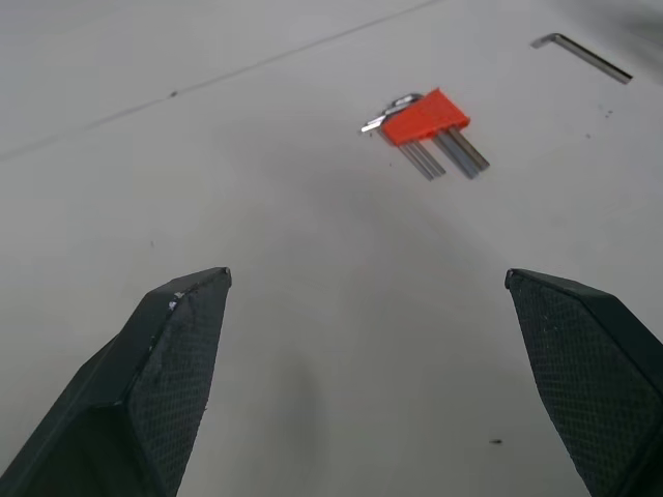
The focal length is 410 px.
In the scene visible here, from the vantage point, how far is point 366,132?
24.0cm

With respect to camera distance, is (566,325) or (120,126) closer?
(566,325)

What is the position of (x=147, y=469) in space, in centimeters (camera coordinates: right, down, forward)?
(-2.7, 3.3, 6.0)

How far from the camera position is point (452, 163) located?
0.765 feet

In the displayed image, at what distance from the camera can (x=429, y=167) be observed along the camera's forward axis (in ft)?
0.755

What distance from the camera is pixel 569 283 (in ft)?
0.276

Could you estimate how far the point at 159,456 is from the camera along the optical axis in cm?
6.3

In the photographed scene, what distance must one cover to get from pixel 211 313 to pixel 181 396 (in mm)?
21

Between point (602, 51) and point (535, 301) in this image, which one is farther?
point (602, 51)

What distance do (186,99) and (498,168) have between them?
0.611 feet

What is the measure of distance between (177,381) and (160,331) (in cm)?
1.0

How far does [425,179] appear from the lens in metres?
0.224

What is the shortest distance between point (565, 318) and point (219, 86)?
23.5cm

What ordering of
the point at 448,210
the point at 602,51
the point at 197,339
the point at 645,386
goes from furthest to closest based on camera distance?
the point at 602,51 → the point at 448,210 → the point at 197,339 → the point at 645,386

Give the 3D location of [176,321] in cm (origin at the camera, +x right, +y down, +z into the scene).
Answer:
(-2.7, 1.2, 7.0)

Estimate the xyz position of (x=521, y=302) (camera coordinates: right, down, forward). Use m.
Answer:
(0.045, 0.012, 0.096)

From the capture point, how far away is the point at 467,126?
25.2 cm

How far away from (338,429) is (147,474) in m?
0.083

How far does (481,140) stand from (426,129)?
3.7 centimetres

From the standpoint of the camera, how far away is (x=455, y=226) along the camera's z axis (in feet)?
0.678

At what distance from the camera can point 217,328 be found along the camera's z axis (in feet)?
0.301

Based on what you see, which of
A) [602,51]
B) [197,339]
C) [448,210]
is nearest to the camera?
[197,339]

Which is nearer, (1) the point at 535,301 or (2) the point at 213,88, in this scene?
(1) the point at 535,301
